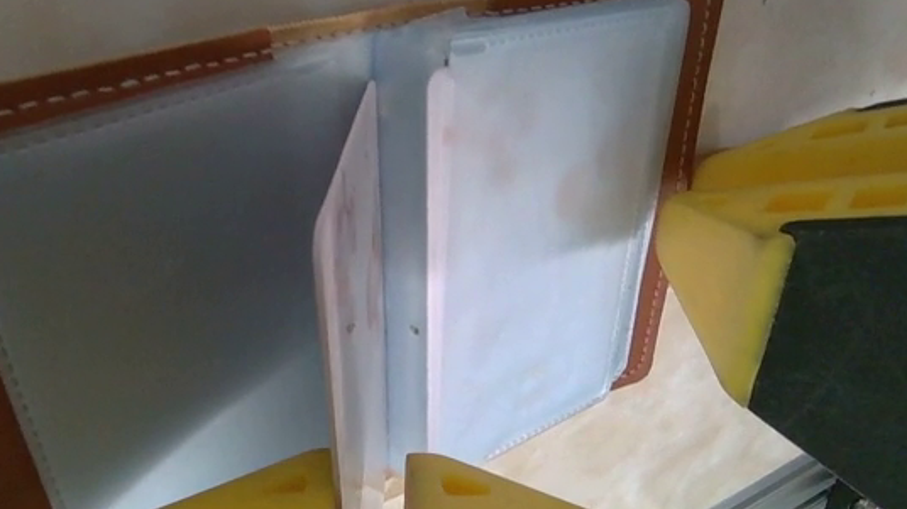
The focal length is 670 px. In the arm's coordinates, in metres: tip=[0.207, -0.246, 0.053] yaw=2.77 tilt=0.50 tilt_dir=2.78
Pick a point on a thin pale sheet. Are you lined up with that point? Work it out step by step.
Thin pale sheet: pixel (359, 284)
Going straight down, the gripper lands at: (277, 345)
Error right in the image ≈ 0.007 m
Error up in the image ≈ 0.020 m
Image right, in the arm's axes = (cos(yaw), sin(yaw)) = (cos(2.77), sin(2.77)) = (-0.932, 0.363)
Image up, in the arm's axes = (-sin(yaw), cos(yaw)) = (-0.363, -0.932)
Move = error right × image right + error up × image up = 0.007 × (-0.932, 0.363) + 0.020 × (-0.363, -0.932) = (-0.014, -0.016) m
New position = tip + move = (0.207, -0.246) + (-0.014, -0.016) = (0.193, -0.262) m
Length of the move = √((-0.014)² + (-0.016)²) = 0.021 m
Lined up (within 0.02 m)? 0.021 ≥ 0.02, so no
